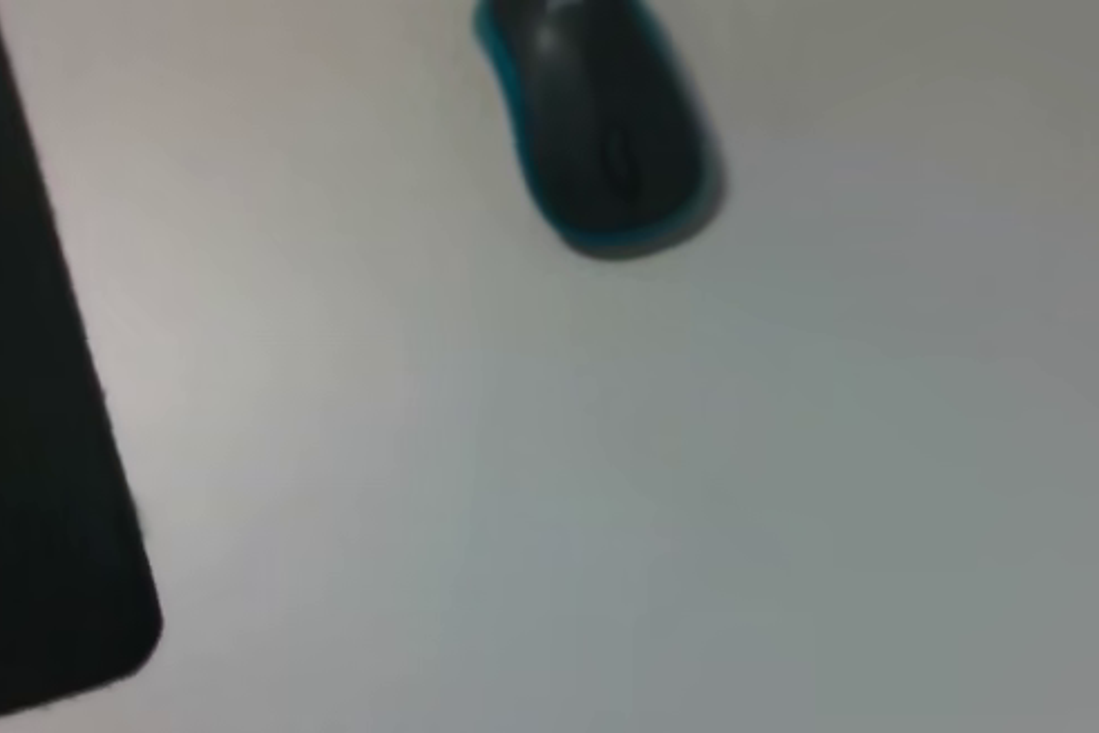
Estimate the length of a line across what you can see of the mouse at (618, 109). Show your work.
Physical size ≈ 6.0 cm
Edges: (517, 142), (689, 87)
Apparent size = √((689 − 517)² + (142 − 87)²) = 181 px
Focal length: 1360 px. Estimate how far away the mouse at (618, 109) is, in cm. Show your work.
Depth = focal length × physical size ÷ apparent size = 1360 × 6.0 ÷ 181 = 45.1 cm
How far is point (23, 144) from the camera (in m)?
0.45
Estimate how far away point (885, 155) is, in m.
0.47
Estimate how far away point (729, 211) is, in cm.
45.8
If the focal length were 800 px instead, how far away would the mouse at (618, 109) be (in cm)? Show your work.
Depth = focal length × physical size ÷ apparent size = 800 × 6.0 ÷ 181 = 26.5 cm
